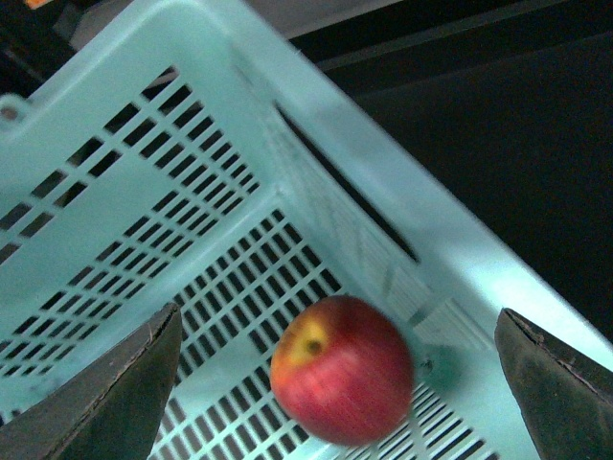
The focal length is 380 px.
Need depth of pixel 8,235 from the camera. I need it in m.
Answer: It's 0.233 m away.
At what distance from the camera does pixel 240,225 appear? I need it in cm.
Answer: It's 35.8 cm away.
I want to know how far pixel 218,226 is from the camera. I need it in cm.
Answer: About 35.1 cm.
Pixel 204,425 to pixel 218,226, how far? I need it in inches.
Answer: I'd say 6.6 in.
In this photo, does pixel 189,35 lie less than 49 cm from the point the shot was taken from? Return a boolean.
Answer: True
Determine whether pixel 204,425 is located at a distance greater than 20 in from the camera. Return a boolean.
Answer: False
